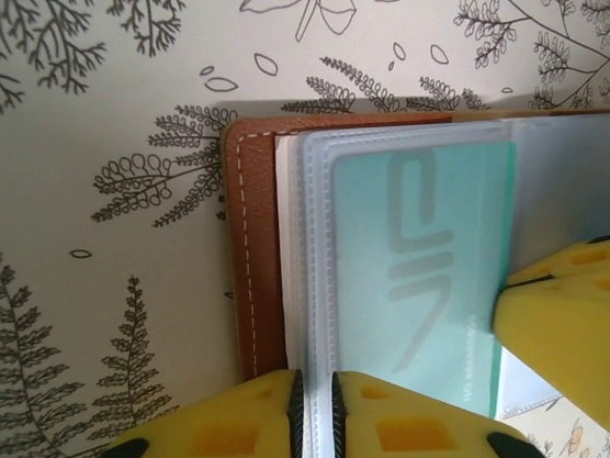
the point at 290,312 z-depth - 91 millimeters
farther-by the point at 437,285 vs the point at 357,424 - 42 millimeters
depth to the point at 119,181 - 75 millimeters
